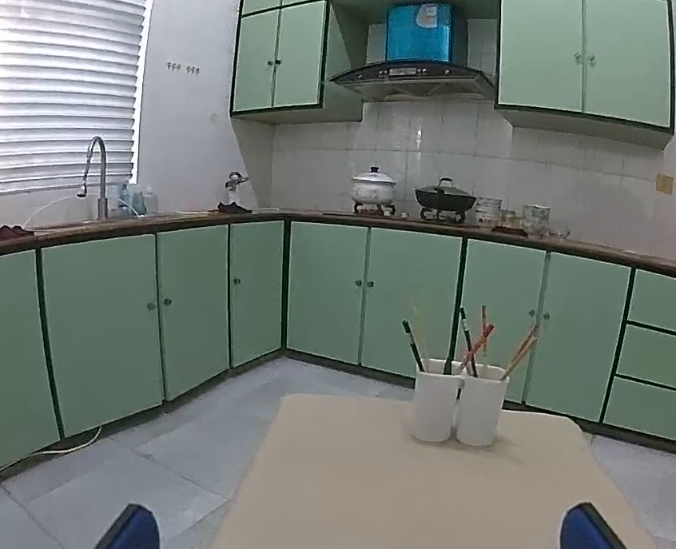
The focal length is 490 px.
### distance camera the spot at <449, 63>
about 2102 millimeters

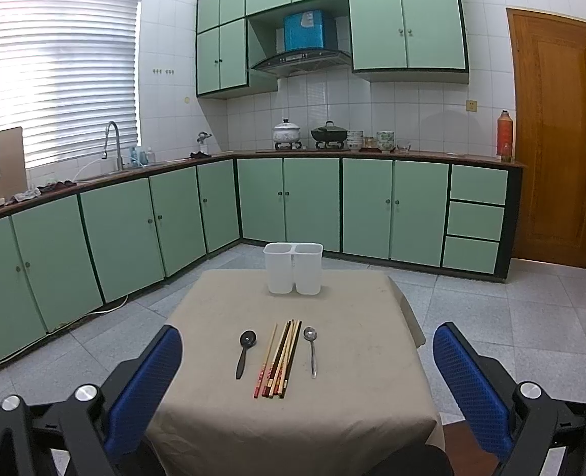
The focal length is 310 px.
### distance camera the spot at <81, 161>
about 1836 millimeters

